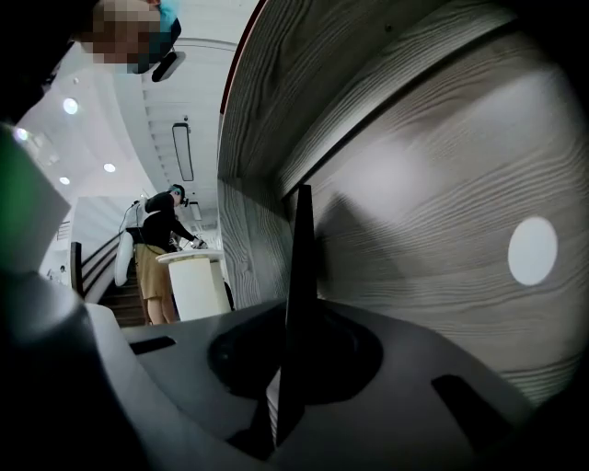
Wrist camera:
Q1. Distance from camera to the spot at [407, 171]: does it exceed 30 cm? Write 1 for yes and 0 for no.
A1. 0

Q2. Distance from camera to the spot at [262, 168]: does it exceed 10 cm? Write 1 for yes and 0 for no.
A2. 1

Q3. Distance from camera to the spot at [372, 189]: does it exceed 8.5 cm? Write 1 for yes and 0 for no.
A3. 1

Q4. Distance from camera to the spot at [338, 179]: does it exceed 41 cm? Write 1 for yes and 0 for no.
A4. 0

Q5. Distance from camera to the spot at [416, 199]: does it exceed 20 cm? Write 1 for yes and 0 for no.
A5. 0

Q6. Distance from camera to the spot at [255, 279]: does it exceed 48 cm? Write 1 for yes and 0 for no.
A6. 0

